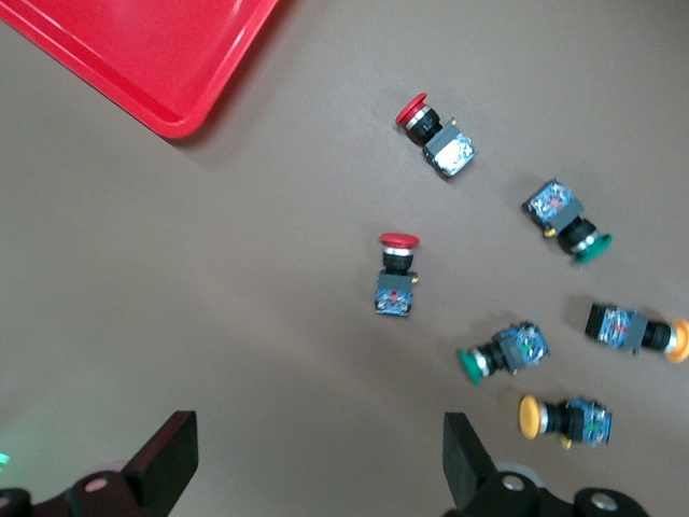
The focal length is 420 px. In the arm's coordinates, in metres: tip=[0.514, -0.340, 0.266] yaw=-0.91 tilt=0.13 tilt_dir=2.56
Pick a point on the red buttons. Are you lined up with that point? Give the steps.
Red buttons: pixel (396, 276)
Spot straight below the gripper: (371, 288)
Error right in the image ≈ 0.027 m
Error up in the image ≈ 0.017 m
Image right, in the arm's axes = (cos(yaw), sin(yaw)) = (cos(-0.91), sin(-0.91)) = (0.614, -0.790)
Image up, in the arm's axes = (-sin(yaw), cos(yaw)) = (0.790, 0.614)
Move = error right × image right + error up × image up = 0.027 × (0.614, -0.790) + 0.017 × (0.790, 0.614) = (0.030, -0.011) m
New position = tip + move = (0.514, -0.340) + (0.030, -0.011) = (0.544, -0.351) m
Distance to move = √(0.030² + (-0.011)²) = 0.032 m
Lined up (within 0.02 m)? 0.032 ≥ 0.02, so no
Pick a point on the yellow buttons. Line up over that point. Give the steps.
Yellow buttons: pixel (564, 420)
Spot straight below the gripper: (371, 288)
Error right in the image ≈ 0.186 m
Error up in the image ≈ -0.123 m
Image right, in the arm's axes = (cos(yaw), sin(yaw)) = (cos(-0.91), sin(-0.91)) = (0.614, -0.790)
Image up, in the arm's axes = (-sin(yaw), cos(yaw)) = (0.790, 0.614)
Move = error right × image right + error up × image up = 0.186 × (0.614, -0.790) + (-0.123) × (0.790, 0.614) = (0.017, -0.222) m
New position = tip + move = (0.514, -0.340) + (0.017, -0.222) = (0.531, -0.562) m
Distance to move = √(0.017² + (-0.222)²) = 0.223 m
Lined up to begin with (within 0.02 m)? 0.223 ≥ 0.02, so no
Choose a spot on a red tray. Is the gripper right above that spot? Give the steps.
Red tray: pixel (163, 53)
Spot straight below the gripper: (371, 288)
Error right in the image ≈ -0.214 m
Error up in the image ≈ 0.248 m
Image right, in the arm's axes = (cos(yaw), sin(yaw)) = (cos(-0.91), sin(-0.91)) = (0.614, -0.790)
Image up, in the arm's axes = (-sin(yaw), cos(yaw)) = (0.790, 0.614)
Move = error right × image right + error up × image up = -0.214 × (0.614, -0.790) + 0.248 × (0.790, 0.614) = (0.065, 0.321) m
New position = tip + move = (0.514, -0.340) + (0.065, 0.321) = (0.579, -0.019) m
Distance to move = √(0.065² + 0.321²) = 0.328 m
Lined up (within 0.02 m)? 0.328 ≥ 0.02, so no
